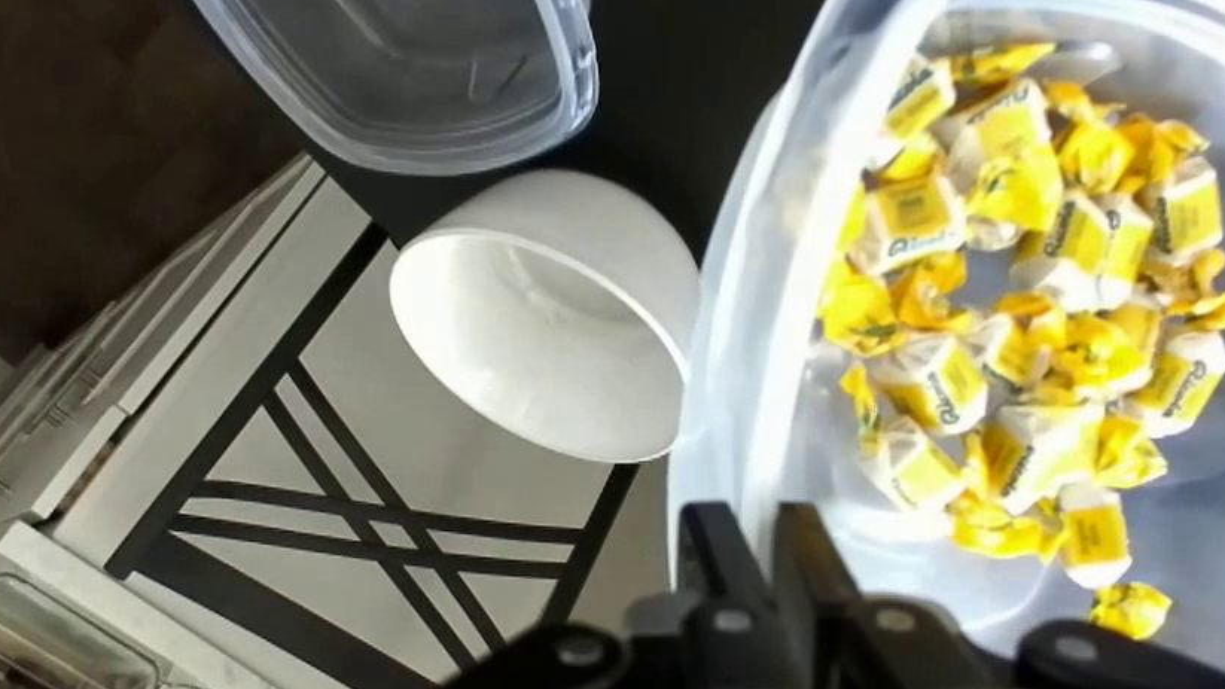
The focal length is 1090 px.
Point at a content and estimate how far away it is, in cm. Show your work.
Position in the image: (1021, 389)
Edges: (970, 550), (1087, 89)
Size in pixels = √((1087 − 970)² + (550 − 89)²) = 476 px
Actual size ≈ 9.0 cm
Distance = focal length × actual size / size in pixels = 1090 × 9.0 / 476 = 20.6 cm
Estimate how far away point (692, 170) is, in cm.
49.1
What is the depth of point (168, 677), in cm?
129.7
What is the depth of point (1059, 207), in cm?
20.3
